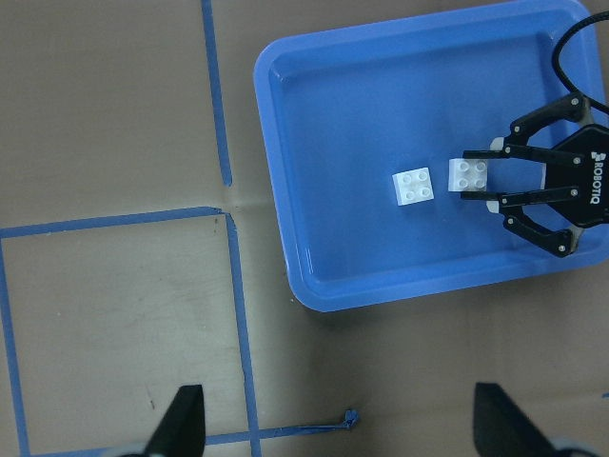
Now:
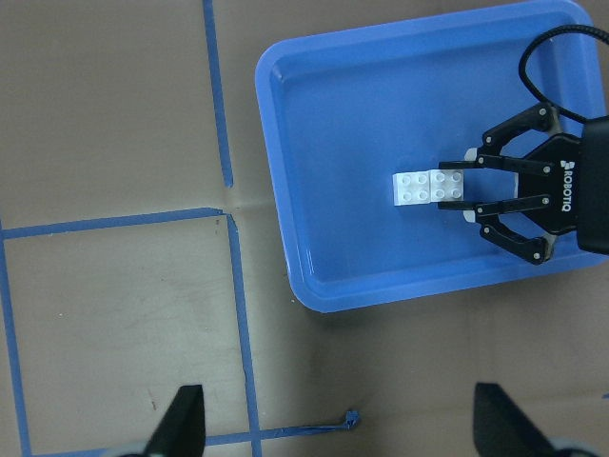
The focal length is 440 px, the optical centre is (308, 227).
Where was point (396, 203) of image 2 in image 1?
[399, 203]
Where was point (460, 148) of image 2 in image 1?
[464, 145]
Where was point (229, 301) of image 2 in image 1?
[228, 300]
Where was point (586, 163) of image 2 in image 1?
moved
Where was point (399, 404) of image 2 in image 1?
[398, 403]
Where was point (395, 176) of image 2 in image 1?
[395, 176]
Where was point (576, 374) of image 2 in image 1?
[575, 373]
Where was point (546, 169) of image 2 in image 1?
moved
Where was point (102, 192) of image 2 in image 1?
[100, 191]
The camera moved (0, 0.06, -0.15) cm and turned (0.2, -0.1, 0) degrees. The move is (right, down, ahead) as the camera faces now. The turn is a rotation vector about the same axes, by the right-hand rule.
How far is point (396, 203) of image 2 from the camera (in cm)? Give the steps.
Match in image 1: (399, 203)
Lens distortion: small
With the camera's turn undone = (399, 203) rotated by (-0.2, 0.1, 0) degrees = (400, 205)
Parallax in x = 400 − 396 = 4 px, too small to triangulate
Estimated depth ≈ 44.2 cm
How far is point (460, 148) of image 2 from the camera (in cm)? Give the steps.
Match in image 1: (464, 145)
Lens distortion: small
With the camera's turn undone = (464, 145) rotated by (-0.2, 0.1, 0) degrees = (465, 147)
Parallax in x = 465 − 460 = 5 px, too small to triangulate
Estimated depth ≈ 45.6 cm
